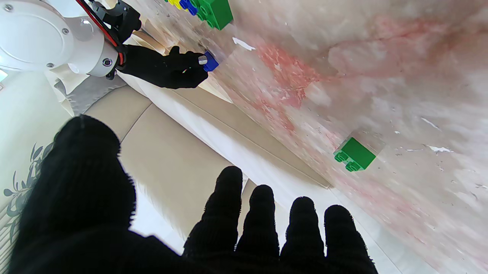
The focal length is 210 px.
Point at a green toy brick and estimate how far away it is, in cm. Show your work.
Location: (353, 154)
Edge pixels: (341, 145), (366, 167)
Size in the image = √((366 - 341)² + (167 - 145)²) = 33 px
True size ≈ 3.4 cm
Depth = focal length × true size / size in the image = 210 × 3.4 / 33 = 21.6 cm
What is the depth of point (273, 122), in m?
0.43
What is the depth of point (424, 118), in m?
0.13
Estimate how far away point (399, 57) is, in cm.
11.3
